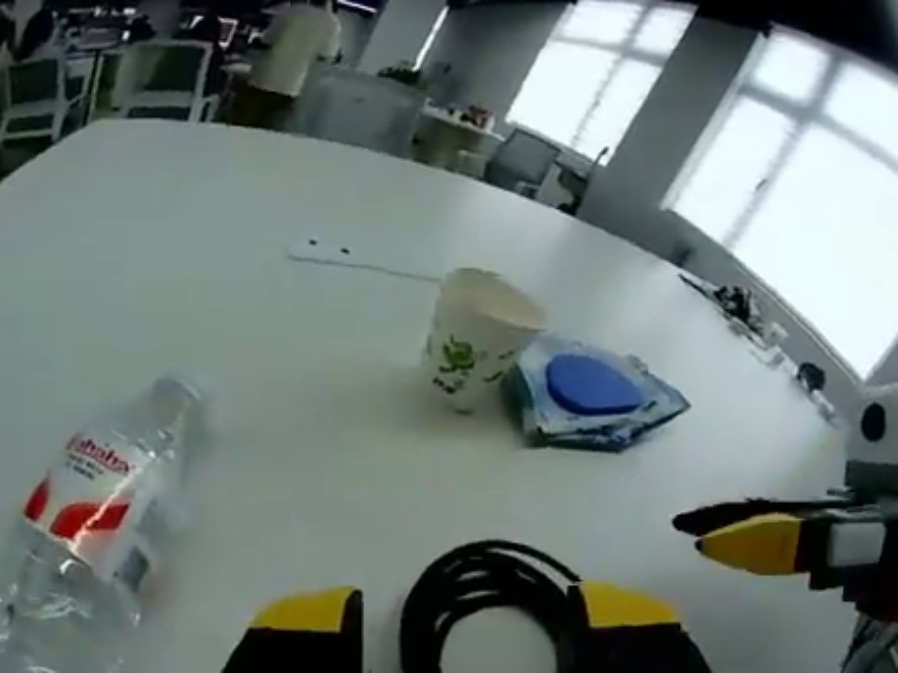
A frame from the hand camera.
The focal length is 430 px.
hey, quick one: if someone slid the paper cup over to the thin flat strip, would it be getting closer to the camera or farther from it?

farther

Which horizontal direction does the blue wipes pack take toward the thin flat strip in this image, right or left?

left

Tell me whether the thin flat strip needs to go down or up in the image to reach the blue wipes pack.

down

Is the paper cup thinner than 14 cm in width? (Y/N)

Y

Please state how far the blue wipes pack @ (x=592, y=393) has to travel left/right, up/down and forward/back, in directions relative to the camera, to get to the paper cup @ (x=478, y=338). Report lengths in centimeters. Positive means right and up and forward.

[-10.3, +3.1, -10.8]

